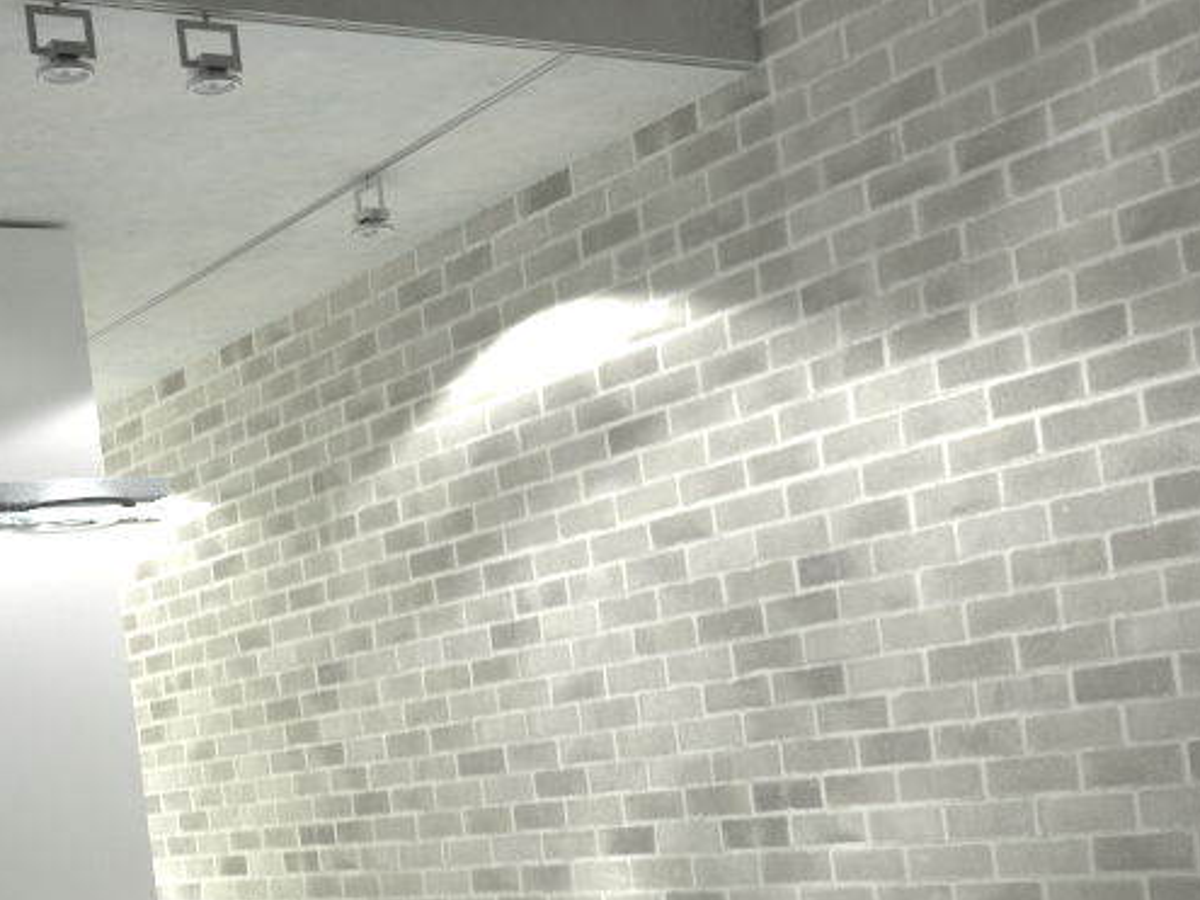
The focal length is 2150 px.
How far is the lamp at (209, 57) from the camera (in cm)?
424.0
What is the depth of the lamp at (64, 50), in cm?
406.4
